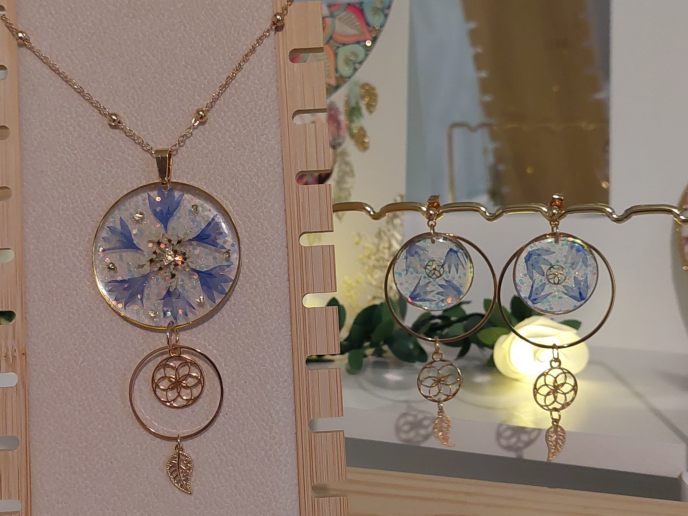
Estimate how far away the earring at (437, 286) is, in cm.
15.0
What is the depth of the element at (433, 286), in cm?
15.0
